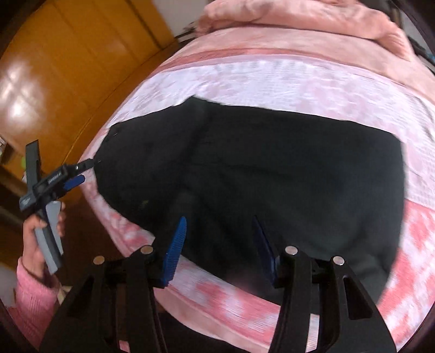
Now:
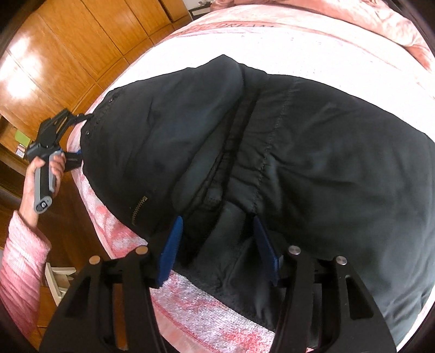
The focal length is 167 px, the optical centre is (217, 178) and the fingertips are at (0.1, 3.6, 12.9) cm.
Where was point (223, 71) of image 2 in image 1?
[193, 110]
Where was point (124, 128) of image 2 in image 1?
[127, 155]
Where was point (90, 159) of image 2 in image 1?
[101, 180]
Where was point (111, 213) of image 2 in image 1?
[123, 216]
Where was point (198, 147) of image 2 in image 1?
[184, 165]
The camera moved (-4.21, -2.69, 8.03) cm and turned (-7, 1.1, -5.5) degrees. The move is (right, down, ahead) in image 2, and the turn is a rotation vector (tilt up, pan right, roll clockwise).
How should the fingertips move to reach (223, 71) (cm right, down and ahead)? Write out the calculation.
In image 1: (193, 110)
Lens distortion: too large to triangulate
Estimated depth ≈ 18.2 cm
Right of the camera ≈ 0.7 cm
Down from the camera ≈ -13.7 cm
Offset = (right, down, depth) - fingertips = (0.7, -13.7, 18.2) - (0.1, 3.6, 12.9) = (0.6, -17.3, 5.3) cm
If I closed now, would that point be between the fingertips? no
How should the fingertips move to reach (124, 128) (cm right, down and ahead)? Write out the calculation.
In image 1: (127, 155)
Lens distortion: too large to triangulate
Estimated depth ≈ 20.2 cm
Right of the camera ≈ -13.1 cm
Down from the camera ≈ -7.1 cm
Offset = (right, down, depth) - fingertips = (-13.1, -7.1, 20.2) - (0.1, 3.6, 12.9) = (-13.2, -10.7, 7.3) cm
If I closed now, would that point be between the fingertips? no
